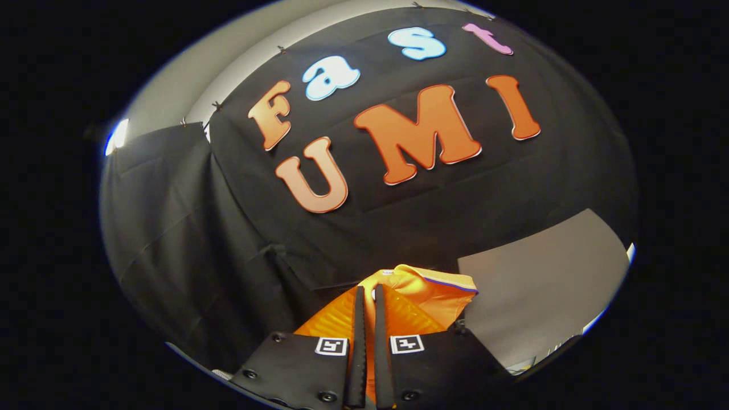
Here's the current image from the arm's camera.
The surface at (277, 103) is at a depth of 22.8in.
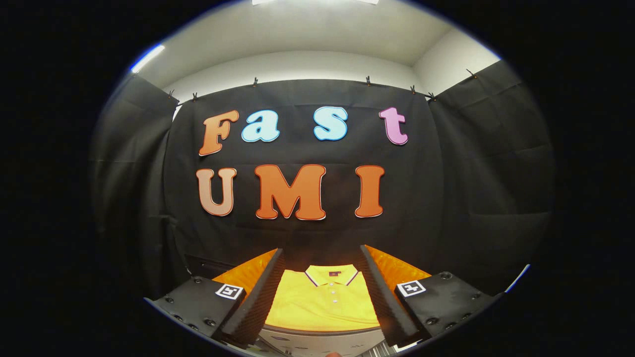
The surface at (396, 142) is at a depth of 32.9in.
